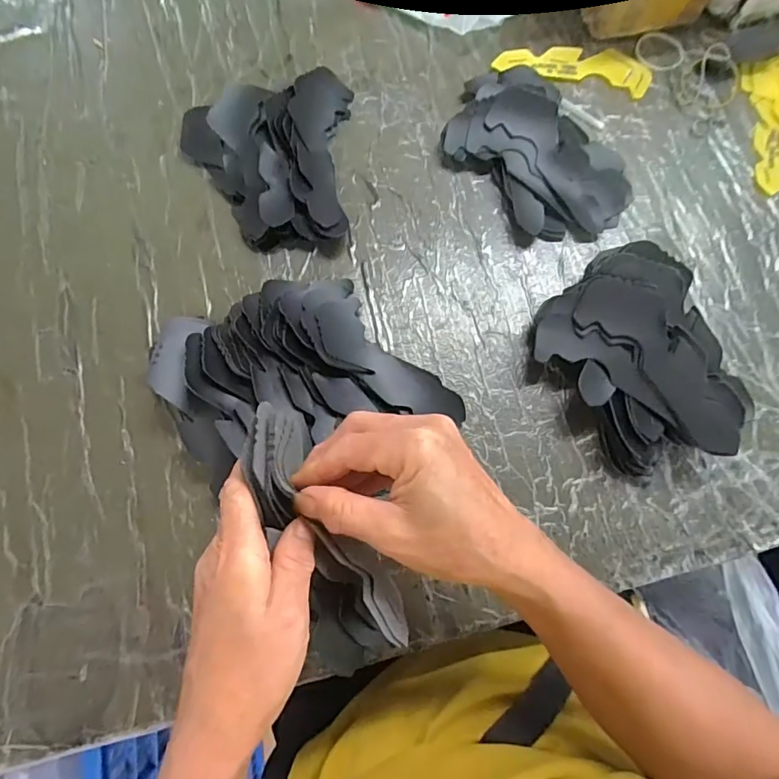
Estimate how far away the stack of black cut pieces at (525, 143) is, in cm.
43.9
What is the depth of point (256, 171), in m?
0.421
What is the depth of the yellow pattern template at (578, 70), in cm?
47.9
